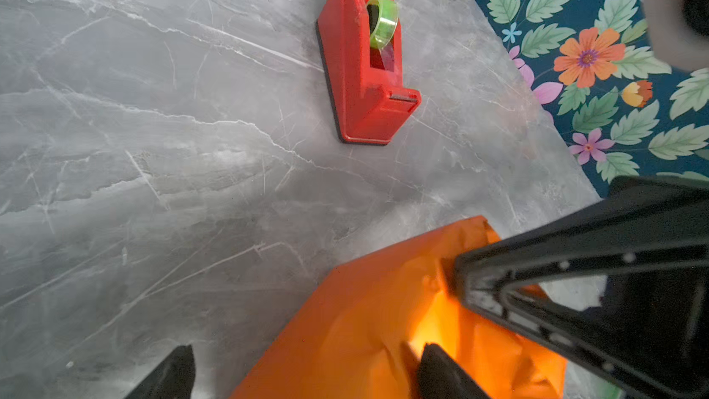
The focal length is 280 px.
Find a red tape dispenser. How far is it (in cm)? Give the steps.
Pixel: (372, 67)
Endpoints: (323, 65), (400, 48)
Size in pixels = sqrt((400 - 323)^2 + (65 - 48)^2) = 79 px
Real size ≈ 7.9 cm
Distance = focal length * real size / size in pixels = 280 * 7.9 / 79 = 28.0 cm
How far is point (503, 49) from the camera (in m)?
0.52
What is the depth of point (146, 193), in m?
0.20
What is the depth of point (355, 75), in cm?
26.5
